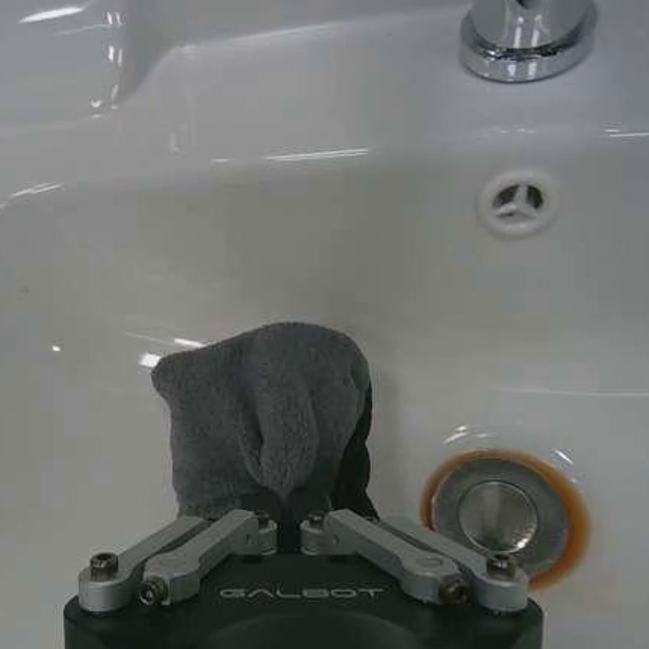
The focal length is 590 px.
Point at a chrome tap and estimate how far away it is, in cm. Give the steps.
Location: (528, 34)
Opposite edges: (462, 41), (589, 41)
Apparent size = 589 - 462 = 127 px
True size ≈ 4.7 cm
Depth = focal length · true size / apparent size = 590 · 4.7 / 127 = 21.8 cm
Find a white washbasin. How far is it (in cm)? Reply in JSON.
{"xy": [2, 454], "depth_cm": 30.0}
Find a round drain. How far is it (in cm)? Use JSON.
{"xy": [503, 512], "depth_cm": 26.7}
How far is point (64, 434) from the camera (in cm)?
30.8
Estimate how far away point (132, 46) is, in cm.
29.7
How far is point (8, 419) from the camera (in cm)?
30.1
